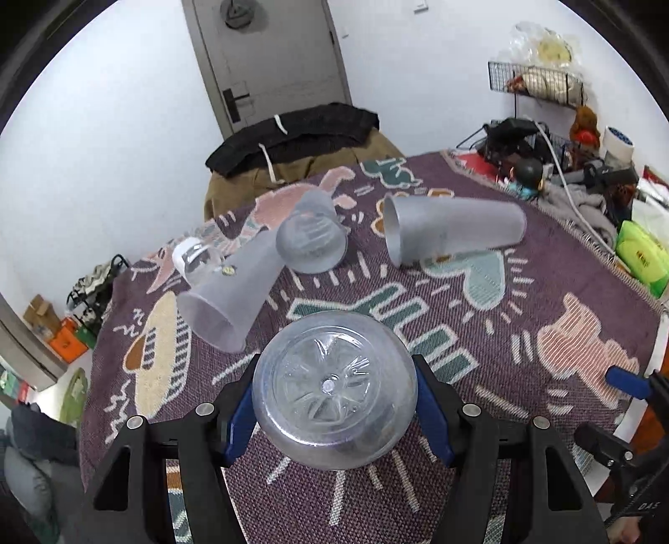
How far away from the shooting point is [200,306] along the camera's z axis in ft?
0.745

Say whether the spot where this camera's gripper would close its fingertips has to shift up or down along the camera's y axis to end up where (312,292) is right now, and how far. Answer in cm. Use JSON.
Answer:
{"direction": "up", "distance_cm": 3.2}

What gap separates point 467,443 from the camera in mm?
62

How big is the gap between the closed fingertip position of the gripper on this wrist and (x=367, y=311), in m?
0.142

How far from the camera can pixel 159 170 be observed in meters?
1.210

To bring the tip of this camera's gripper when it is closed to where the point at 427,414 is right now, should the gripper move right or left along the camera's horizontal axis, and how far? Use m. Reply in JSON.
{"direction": "right", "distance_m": 0.035}

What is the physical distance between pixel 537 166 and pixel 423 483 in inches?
19.06

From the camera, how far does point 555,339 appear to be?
18.7 cm

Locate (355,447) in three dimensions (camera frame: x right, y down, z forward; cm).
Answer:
(0.7, 5.6, 8.0)

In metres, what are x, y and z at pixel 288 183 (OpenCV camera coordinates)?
(-0.134, -0.298, 0.664)

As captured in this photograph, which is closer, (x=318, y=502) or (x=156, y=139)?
(x=318, y=502)

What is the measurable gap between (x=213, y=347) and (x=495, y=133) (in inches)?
25.59

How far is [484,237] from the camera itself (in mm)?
277

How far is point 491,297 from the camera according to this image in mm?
245

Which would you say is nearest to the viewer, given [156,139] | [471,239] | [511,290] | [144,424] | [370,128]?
[144,424]

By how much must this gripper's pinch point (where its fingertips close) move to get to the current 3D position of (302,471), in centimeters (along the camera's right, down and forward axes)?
(-2.7, 10.9, 3.7)

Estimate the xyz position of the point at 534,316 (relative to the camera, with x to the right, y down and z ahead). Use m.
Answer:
(0.209, 0.027, 0.212)

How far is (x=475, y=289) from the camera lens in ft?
0.846

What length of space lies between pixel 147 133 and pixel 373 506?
1845mm

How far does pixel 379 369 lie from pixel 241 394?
53 mm

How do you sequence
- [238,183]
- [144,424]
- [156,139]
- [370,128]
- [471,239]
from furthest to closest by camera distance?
[156,139] → [238,183] → [370,128] → [471,239] → [144,424]

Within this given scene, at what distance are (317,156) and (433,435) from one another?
69.8 centimetres

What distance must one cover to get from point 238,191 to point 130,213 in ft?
4.353

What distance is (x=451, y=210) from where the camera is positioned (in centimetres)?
26.0

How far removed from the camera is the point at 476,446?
5.7 centimetres

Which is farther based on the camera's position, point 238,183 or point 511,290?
point 238,183

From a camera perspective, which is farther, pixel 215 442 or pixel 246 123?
pixel 246 123
